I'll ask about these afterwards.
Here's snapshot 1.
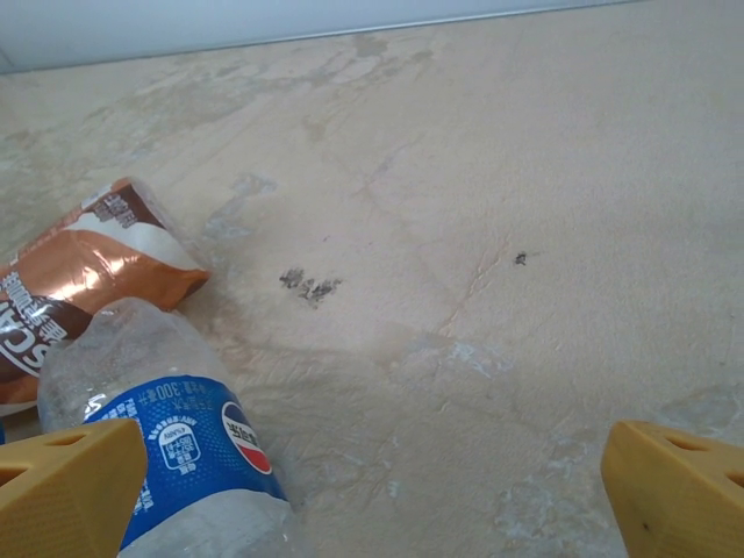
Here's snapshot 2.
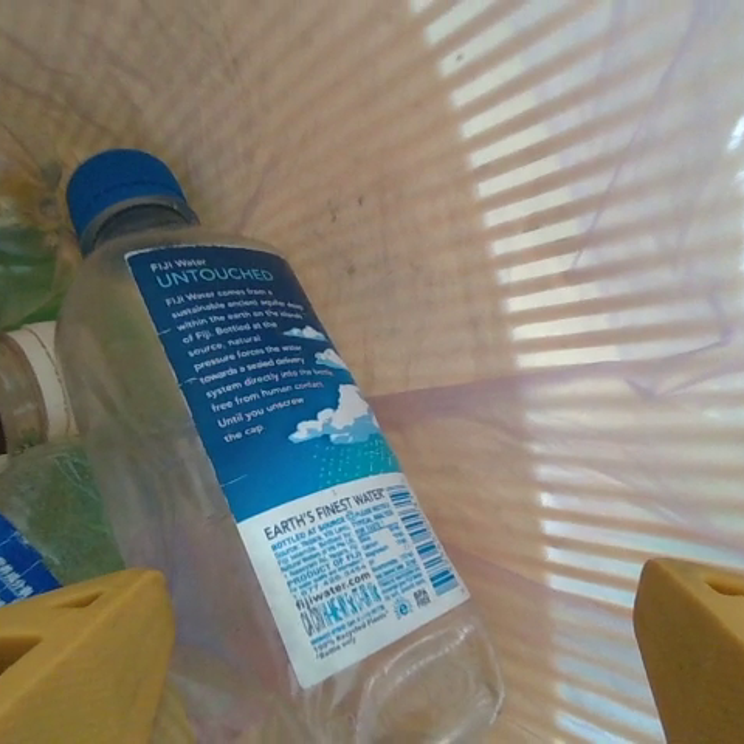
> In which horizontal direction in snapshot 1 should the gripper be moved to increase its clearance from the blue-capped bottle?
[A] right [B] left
A
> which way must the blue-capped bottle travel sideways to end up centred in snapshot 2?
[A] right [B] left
A
